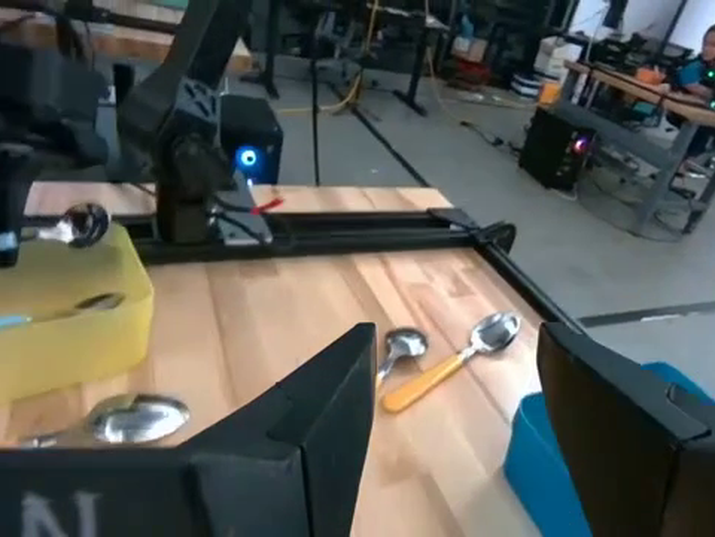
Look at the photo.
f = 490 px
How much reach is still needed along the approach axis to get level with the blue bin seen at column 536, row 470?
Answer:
Approximately 6.6 in
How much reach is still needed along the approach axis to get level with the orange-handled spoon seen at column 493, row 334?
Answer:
Approximately 13.6 in
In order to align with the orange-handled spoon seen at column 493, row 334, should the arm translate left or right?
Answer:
Right
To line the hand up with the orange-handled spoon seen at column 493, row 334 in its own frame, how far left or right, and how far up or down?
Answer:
Right: 2.4 in, down: 7.4 in
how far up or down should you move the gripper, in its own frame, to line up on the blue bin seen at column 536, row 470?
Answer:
Down: 7.7 in
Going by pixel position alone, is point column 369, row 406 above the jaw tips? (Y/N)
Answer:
N
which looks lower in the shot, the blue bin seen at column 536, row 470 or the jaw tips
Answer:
The blue bin seen at column 536, row 470
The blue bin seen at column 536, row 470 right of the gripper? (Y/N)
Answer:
Y
